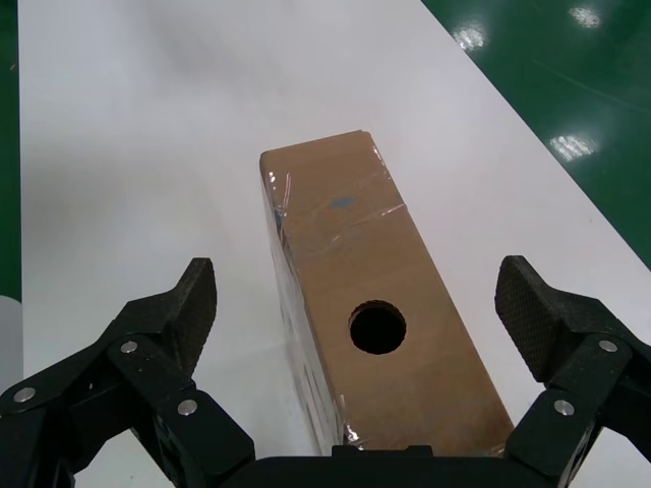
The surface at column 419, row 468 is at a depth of 0.065 meters.
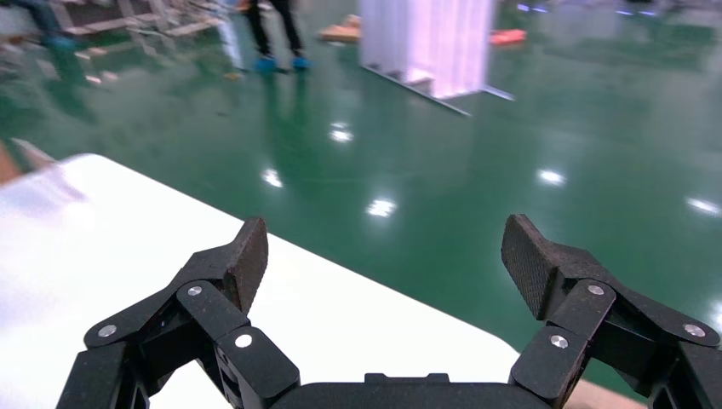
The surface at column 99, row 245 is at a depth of 0.657 meters.
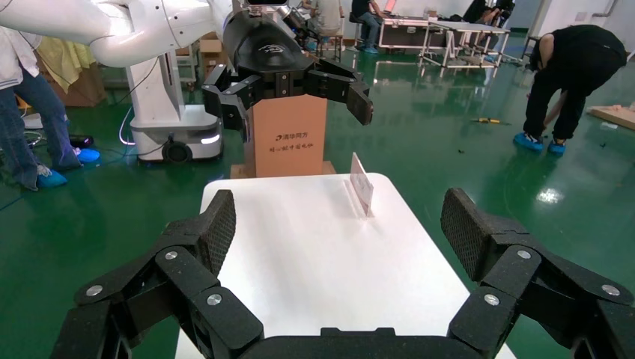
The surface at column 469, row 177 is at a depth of 2.331 meters.
